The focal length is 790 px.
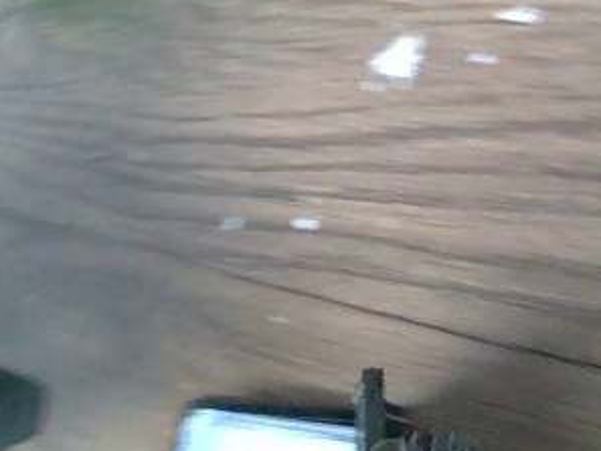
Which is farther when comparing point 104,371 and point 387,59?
point 104,371

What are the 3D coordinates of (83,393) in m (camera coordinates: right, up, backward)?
(-0.076, -0.060, -0.295)

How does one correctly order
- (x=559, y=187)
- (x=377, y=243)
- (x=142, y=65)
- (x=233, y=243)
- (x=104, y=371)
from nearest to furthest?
(x=559, y=187) → (x=377, y=243) → (x=233, y=243) → (x=104, y=371) → (x=142, y=65)

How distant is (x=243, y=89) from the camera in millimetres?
290

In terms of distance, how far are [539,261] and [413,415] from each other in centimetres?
5.1

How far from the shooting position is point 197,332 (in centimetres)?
26.7

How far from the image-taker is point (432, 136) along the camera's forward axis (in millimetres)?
226

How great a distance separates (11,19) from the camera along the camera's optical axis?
0.43 m

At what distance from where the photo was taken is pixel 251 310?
0.831 ft

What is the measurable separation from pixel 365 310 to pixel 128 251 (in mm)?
115

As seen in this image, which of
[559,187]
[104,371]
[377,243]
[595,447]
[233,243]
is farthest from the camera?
[104,371]

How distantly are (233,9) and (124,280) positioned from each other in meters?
0.11

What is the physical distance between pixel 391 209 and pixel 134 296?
0.11 meters

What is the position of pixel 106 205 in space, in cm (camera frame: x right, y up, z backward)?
(-7.5, 0.8, -32.3)

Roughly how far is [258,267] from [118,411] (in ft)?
0.24

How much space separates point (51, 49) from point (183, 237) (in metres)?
0.16

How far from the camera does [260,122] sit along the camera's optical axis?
0.28m

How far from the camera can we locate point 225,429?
0.769 feet

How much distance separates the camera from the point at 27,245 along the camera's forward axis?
0.35 meters

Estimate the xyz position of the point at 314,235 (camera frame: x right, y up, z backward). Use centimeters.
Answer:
(0.5, -0.3, -24.5)

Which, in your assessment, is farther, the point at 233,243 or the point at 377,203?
the point at 233,243

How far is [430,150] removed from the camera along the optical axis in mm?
226

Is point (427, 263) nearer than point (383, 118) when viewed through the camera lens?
Yes
